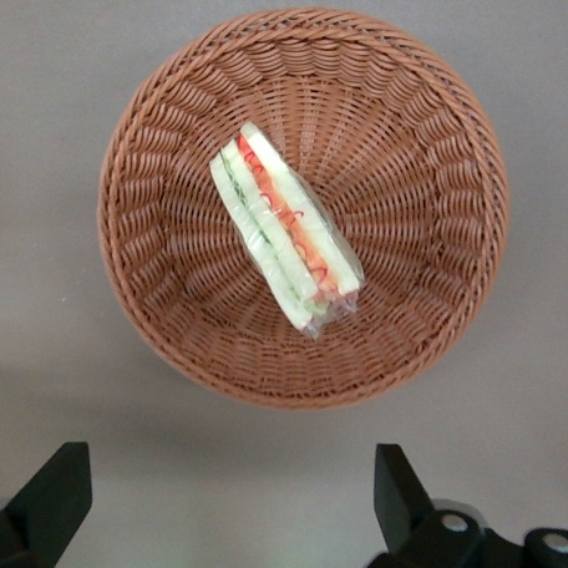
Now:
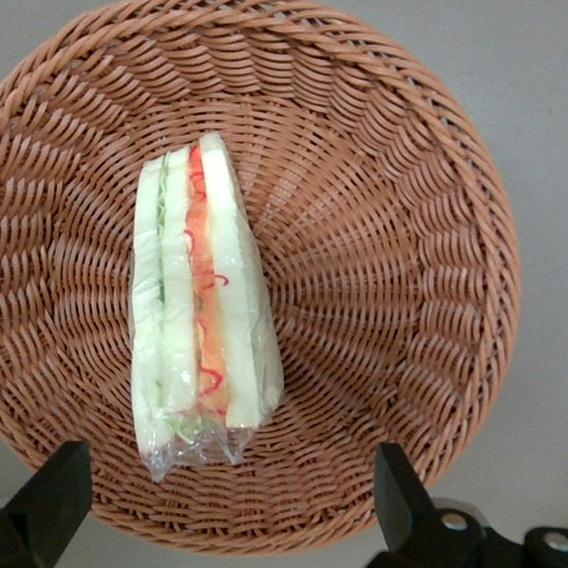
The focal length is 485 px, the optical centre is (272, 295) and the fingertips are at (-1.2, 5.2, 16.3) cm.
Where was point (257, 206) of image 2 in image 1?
[294, 157]
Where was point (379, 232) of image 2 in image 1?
[383, 137]
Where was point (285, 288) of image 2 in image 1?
[335, 204]
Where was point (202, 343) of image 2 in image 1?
[305, 255]
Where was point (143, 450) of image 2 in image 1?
[300, 328]
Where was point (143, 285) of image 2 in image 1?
[252, 238]
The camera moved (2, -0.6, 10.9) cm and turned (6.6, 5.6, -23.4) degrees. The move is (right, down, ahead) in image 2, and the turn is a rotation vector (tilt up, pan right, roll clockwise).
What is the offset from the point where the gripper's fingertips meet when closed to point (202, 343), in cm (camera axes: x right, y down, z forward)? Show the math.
Same point in image 1: (305, 255)
Lens distortion: small
Corrected for the turn = (305, 255) rotated by (-6.6, -5.6, 23.4) degrees = (261, 316)
Disparity in x = 261 − 202 = 59 px
Pixels from centre = 261 − 272 = -11 px
Depth = (focal length × move right − pixels from centre × move ahead) / disparity = (485 × 2 − (-11) × 10.9) / 59 = (970 − (-119.9)) / 59 = 1089.9 / 59 = 18.5 cm
Right of the camera = (x − centre x) × depth / focal length = (202 − 272) × 18.5 / 485 = -2.7 cm
Down from the camera = (y − centre y) × depth / focal length = (343 − 295) × 18.5 / 485 = 1.8 cm
From the fingertips = (right, down, depth) − fingertips = (-2.7, 1.8, 18.5) − (-1.2, 5.2, 16.3) = (-1.5, -3.4, 2.2) cm
Would closing now pinch that exact spot? no
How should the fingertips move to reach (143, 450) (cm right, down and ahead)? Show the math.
Same point in image 1: (300, 328)
Lens distortion: small
Corrected for the turn = (300, 328) rotated by (-6.6, -5.6, 23.4) degrees = (227, 382)
Disparity in x = 227 − 143 = 84 px
Pixels from centre = 227 − 272 = -45 px
Depth = (focal length × move right − pixels from centre × move ahead) / disparity = (485 × 2 − (-45) × 10.9) / 84 = (970 − (-490.5)) / 84 = 1460.5 / 84 = 17.4 cm
Right of the camera = (x − centre x) × depth / focal length = (143 − 272) × 17.4 / 485 = -4.6 cm
Down from the camera = (y − centre y) × depth / focal length = (450 − 295) × 17.4 / 485 = 5.6 cm
From the fingertips = (right, down, depth) − fingertips = (-4.6, 5.6, 17.4) − (-1.2, 5.2, 16.3) = (-3.4, 0.4, 1.1) cm
Would closing now pinch that exact spot? maybe
